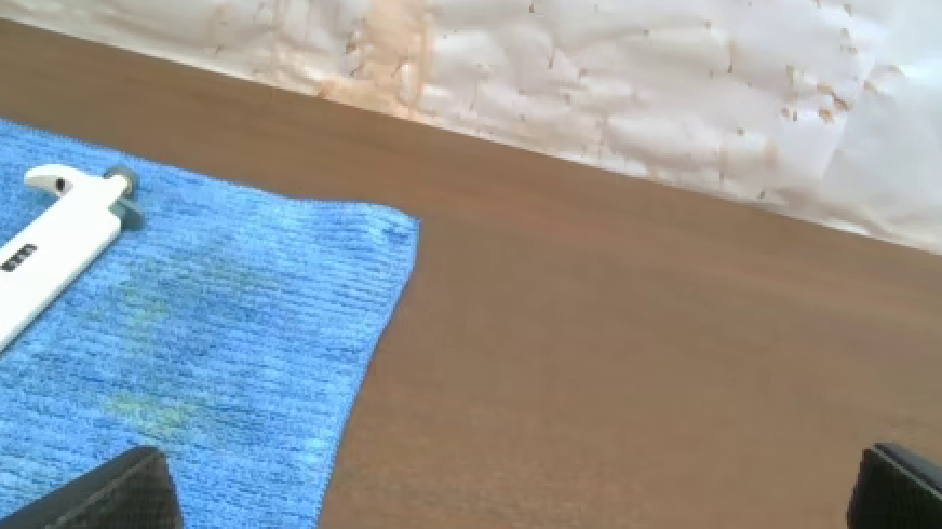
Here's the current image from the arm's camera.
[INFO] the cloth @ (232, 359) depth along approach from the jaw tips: 19 cm
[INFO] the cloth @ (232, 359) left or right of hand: left
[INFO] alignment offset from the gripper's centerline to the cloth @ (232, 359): left 14 cm; down 13 cm
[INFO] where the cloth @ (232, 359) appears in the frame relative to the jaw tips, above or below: above
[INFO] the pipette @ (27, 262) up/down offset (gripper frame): down 8 cm
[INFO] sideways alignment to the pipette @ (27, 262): left 23 cm
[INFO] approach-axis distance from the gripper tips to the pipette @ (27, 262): 20 cm
